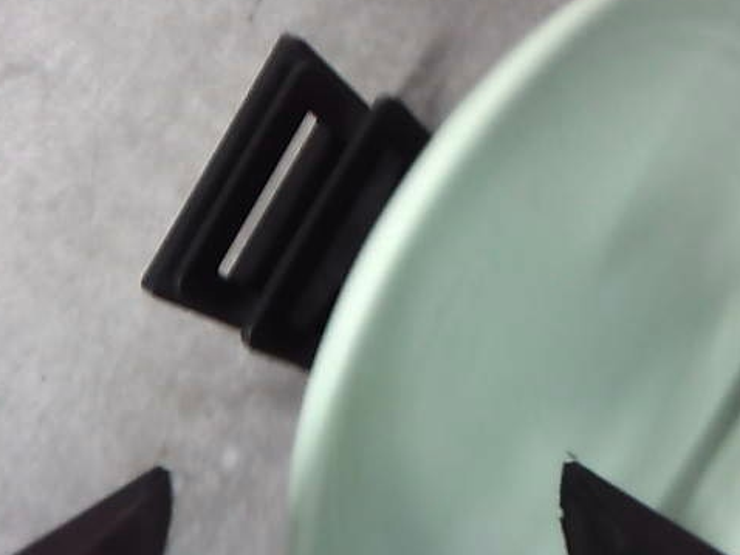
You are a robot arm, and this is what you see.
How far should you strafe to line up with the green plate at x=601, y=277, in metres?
0.051 metres to the right
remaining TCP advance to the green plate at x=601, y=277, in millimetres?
around 42 millimetres
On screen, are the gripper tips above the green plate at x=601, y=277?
no
